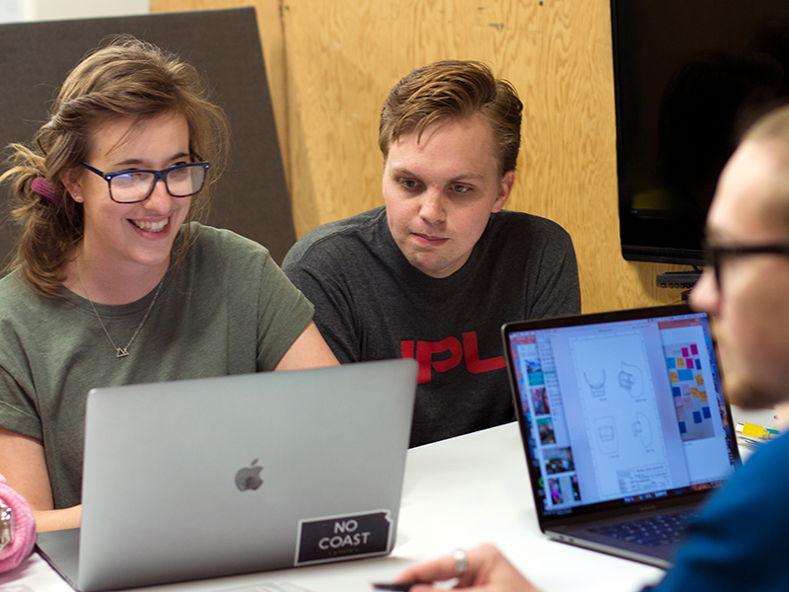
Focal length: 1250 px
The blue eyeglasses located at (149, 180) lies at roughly 140.8 centimetres from the camera.
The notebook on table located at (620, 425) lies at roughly 125.0 centimetres from the camera.
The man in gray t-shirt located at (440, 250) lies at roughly 162.8 centimetres from the camera.
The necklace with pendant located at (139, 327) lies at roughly 145.3 centimetres from the camera.
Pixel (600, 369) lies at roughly 125.0 centimetres from the camera.
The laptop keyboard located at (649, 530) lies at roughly 119.8 centimetres from the camera.
